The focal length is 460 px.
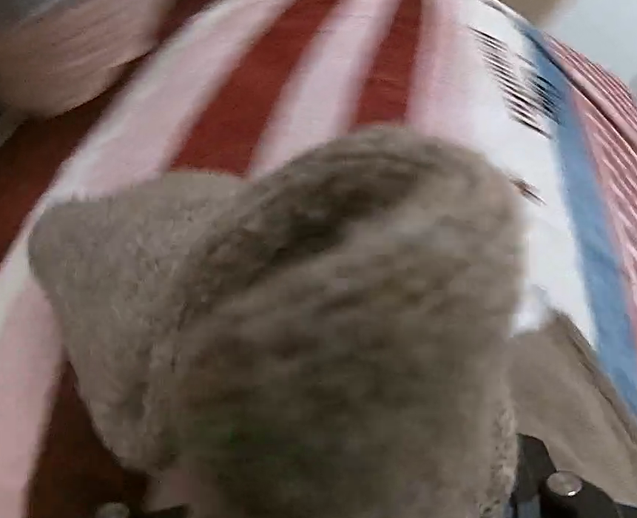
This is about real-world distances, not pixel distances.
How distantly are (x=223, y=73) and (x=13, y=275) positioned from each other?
274 millimetres

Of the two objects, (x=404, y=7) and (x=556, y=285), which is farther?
(x=404, y=7)

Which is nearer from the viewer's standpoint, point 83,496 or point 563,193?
point 83,496

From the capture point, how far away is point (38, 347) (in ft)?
0.741

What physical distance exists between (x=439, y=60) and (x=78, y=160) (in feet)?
1.532

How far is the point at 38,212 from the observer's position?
28.1 cm

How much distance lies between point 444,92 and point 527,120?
5.49 inches

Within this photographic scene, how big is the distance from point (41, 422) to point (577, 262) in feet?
1.600

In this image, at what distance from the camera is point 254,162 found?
1.203ft

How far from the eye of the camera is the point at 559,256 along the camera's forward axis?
0.419 m

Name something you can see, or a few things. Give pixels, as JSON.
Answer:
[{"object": "striped blanket", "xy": [1, 343]}, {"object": "fuzzy grey-brown garment", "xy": [302, 343]}]

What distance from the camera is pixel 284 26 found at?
49.3 cm

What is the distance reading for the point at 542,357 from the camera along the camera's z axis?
0.318 metres

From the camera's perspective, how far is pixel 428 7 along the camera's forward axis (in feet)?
2.182

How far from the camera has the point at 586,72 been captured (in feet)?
2.454

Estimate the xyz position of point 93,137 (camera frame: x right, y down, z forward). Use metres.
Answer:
(-0.189, -0.099, 0.334)

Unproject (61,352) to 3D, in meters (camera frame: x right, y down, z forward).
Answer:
(-0.152, 0.051, 0.230)

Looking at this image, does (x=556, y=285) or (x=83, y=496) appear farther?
(x=556, y=285)
